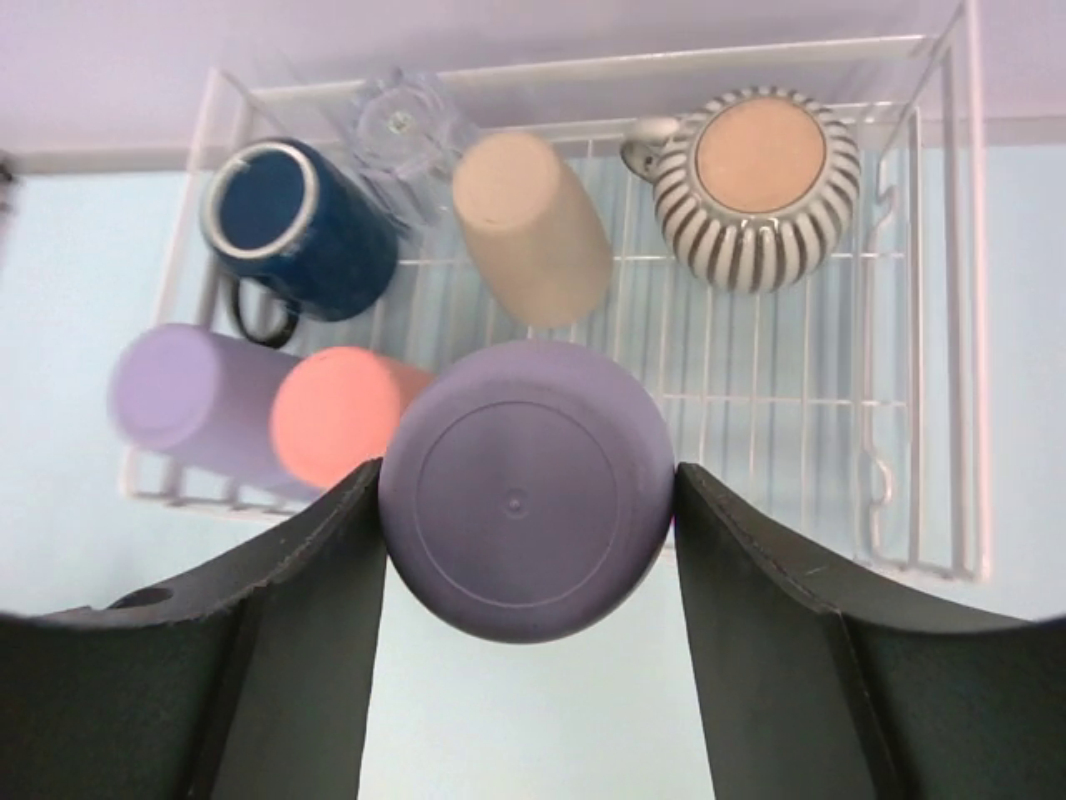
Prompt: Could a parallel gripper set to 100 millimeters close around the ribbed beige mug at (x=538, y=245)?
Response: Yes

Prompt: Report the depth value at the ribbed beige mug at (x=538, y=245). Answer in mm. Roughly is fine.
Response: Roughly 308 millimeters

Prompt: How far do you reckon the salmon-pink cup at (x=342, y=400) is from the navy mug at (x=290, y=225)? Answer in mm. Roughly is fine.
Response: Roughly 135 millimeters

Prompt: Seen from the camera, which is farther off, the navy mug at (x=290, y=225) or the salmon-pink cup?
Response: The navy mug

